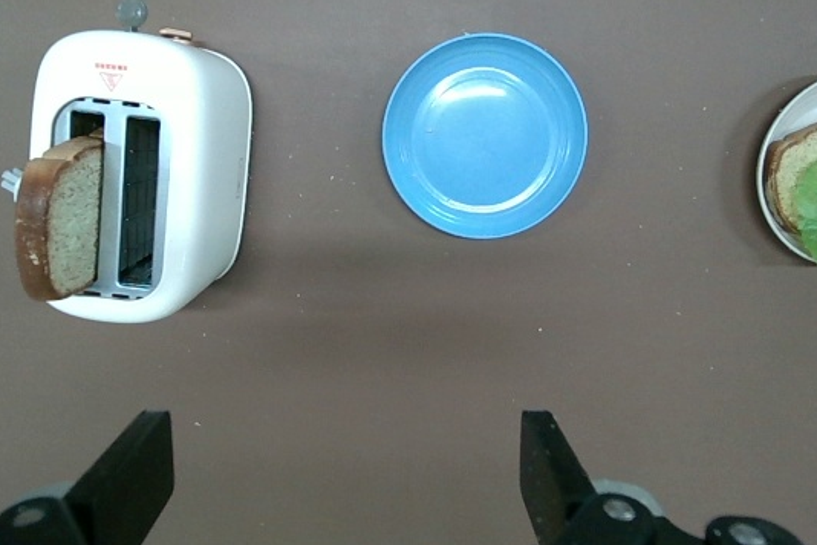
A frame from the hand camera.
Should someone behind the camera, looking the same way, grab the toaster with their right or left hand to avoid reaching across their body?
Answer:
left
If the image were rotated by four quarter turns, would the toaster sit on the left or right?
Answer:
left
